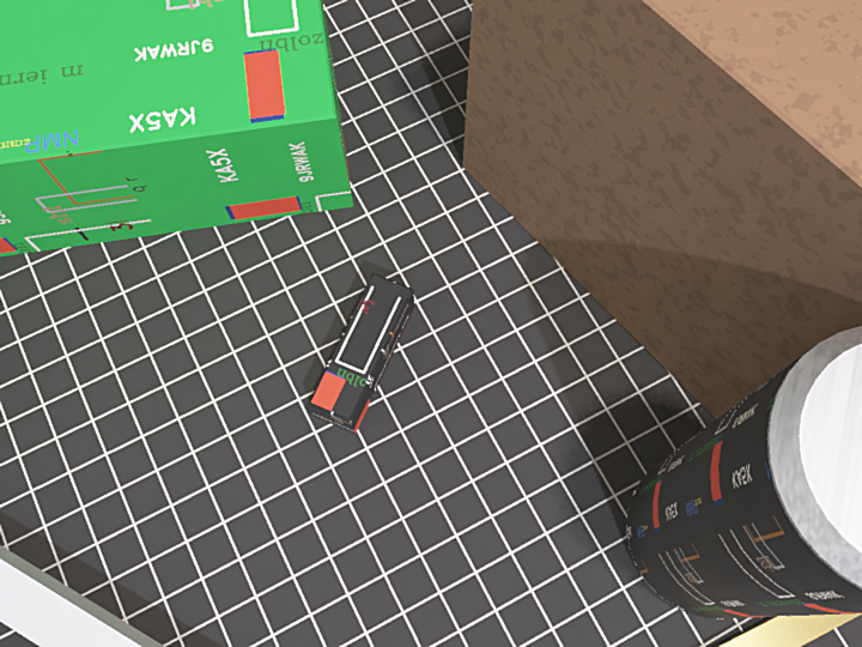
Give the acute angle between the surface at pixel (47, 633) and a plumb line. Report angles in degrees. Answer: 90
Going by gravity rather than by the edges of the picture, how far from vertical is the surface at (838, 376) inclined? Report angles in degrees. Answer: 90
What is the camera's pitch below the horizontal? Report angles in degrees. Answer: 70
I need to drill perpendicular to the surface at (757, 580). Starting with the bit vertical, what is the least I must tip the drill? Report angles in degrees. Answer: 90
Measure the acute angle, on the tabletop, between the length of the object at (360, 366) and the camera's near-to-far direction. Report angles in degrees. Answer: 24
